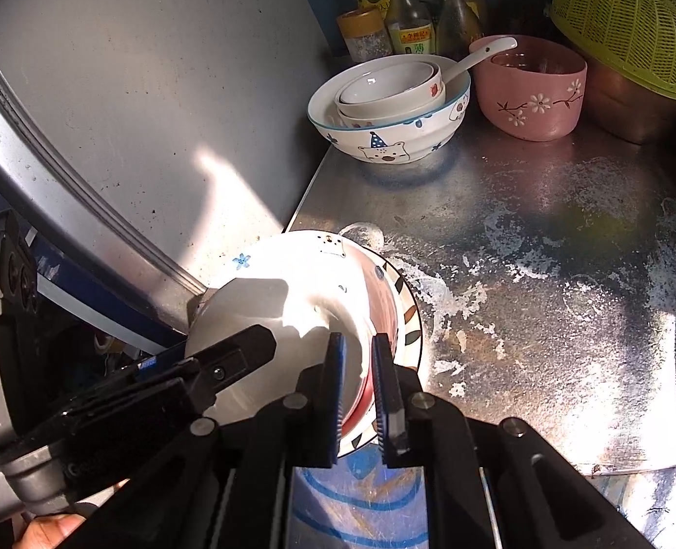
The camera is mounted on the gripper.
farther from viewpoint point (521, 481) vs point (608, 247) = point (608, 247)
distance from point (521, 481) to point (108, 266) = 315 mm
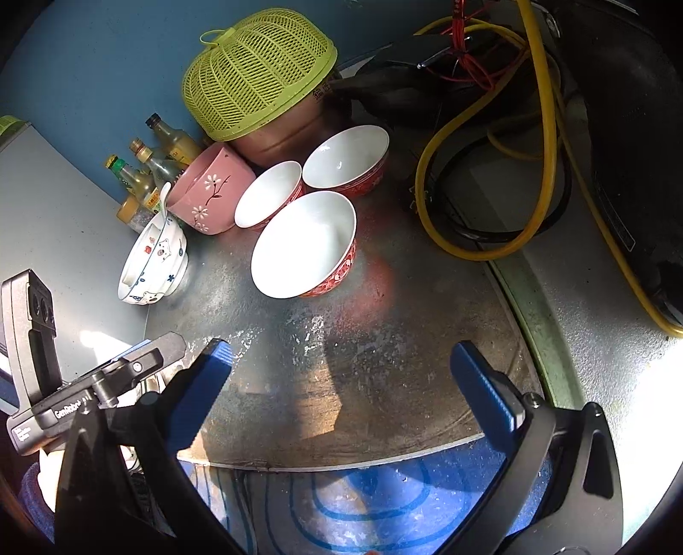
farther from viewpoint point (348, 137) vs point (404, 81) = point (348, 137)
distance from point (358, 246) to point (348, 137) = 146 mm
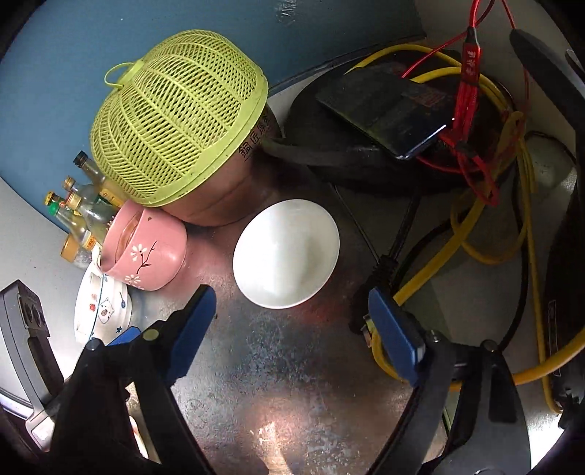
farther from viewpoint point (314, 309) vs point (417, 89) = point (314, 309)
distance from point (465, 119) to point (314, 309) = 206 mm
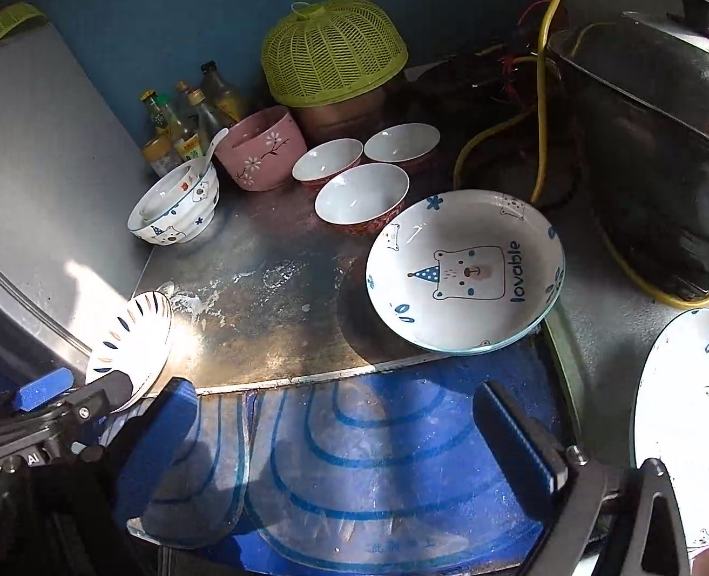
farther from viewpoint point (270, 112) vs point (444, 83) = point (270, 112)
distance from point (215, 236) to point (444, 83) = 435 mm
